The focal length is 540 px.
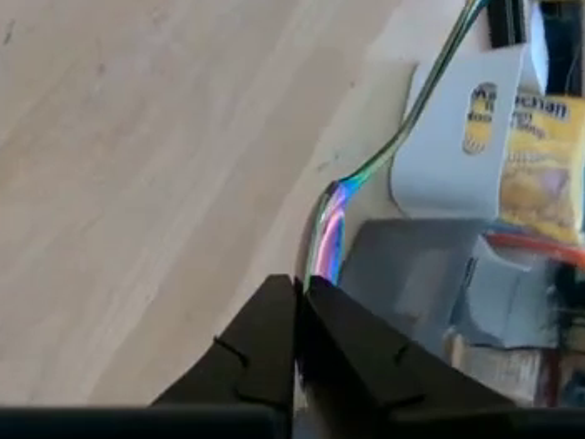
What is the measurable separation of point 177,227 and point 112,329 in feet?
0.169

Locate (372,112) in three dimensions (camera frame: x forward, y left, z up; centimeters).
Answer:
(39.1, -5.6, 7.7)

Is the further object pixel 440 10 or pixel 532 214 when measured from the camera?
pixel 440 10

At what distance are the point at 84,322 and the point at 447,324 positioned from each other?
0.202m

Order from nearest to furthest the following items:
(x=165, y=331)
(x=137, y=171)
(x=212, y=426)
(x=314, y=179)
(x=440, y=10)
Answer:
1. (x=212, y=426)
2. (x=137, y=171)
3. (x=165, y=331)
4. (x=314, y=179)
5. (x=440, y=10)

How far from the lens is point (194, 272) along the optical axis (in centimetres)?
24.8

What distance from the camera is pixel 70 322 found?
0.628 ft

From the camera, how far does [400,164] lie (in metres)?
0.421

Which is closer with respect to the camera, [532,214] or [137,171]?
[137,171]

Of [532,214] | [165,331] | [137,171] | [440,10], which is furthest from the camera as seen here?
[440,10]

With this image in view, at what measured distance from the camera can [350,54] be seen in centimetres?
35.1

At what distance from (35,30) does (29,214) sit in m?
0.060

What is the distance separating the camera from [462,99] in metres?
0.411

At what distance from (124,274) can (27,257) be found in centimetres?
4.4

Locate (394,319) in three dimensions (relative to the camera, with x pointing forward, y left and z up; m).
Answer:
(0.329, -0.059, -0.059)

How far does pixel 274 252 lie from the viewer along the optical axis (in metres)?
0.303

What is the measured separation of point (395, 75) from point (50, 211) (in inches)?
12.13

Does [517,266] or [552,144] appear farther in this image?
[517,266]

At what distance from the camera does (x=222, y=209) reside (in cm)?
25.9

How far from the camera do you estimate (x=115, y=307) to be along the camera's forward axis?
0.209 metres

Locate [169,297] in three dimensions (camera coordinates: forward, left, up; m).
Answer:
(0.235, 0.055, -0.035)

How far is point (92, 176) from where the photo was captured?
0.192m

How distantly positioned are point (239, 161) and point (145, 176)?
0.063m
